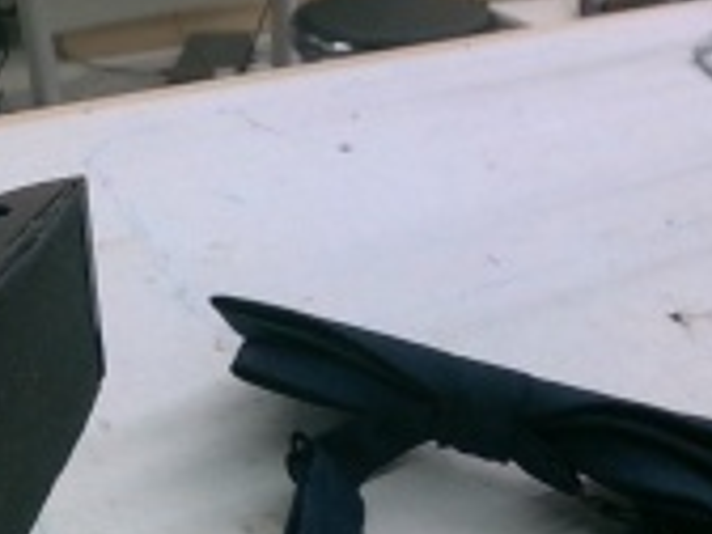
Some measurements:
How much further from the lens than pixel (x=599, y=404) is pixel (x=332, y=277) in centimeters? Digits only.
10.1
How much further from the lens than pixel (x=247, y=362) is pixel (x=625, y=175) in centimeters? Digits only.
14.7
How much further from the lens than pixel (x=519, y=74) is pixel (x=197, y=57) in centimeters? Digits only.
198.3
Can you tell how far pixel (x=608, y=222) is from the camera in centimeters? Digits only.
30.4
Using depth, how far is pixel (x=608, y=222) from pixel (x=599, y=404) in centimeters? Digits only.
14.0
